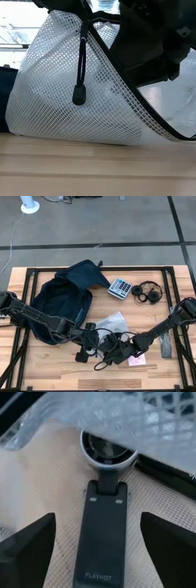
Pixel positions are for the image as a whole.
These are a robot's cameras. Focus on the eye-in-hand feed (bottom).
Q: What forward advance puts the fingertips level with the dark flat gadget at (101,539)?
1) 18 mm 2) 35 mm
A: 2
